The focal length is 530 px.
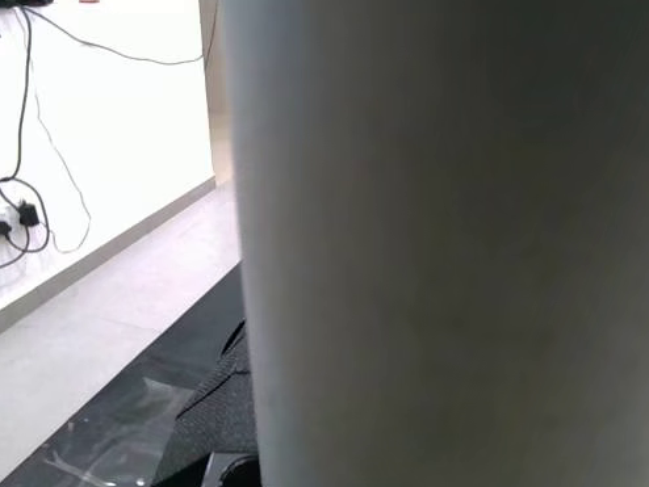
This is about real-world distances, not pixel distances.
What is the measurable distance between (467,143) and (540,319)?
0.71 inches

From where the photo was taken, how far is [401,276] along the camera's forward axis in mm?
49

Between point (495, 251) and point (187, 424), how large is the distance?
0.050 meters

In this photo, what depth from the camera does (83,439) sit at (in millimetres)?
300

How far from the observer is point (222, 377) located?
80mm

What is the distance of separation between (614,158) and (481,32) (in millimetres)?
15

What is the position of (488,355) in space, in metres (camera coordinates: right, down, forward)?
(0.016, 0.011, 0.050)

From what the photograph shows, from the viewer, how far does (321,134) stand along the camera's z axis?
4.7cm

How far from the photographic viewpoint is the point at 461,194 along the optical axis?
4.5 cm

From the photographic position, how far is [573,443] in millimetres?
53

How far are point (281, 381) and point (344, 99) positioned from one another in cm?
3.2

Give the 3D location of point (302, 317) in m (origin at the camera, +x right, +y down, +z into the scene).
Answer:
(-0.002, 0.008, 0.055)

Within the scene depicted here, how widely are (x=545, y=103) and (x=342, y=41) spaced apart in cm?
1.7

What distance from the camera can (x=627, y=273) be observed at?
1.81 inches

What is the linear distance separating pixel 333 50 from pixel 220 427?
2.02 inches

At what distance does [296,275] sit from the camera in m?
0.053

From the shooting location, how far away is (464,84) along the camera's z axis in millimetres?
42

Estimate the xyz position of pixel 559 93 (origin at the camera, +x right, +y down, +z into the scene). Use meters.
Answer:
(0.019, -0.012, 0.041)
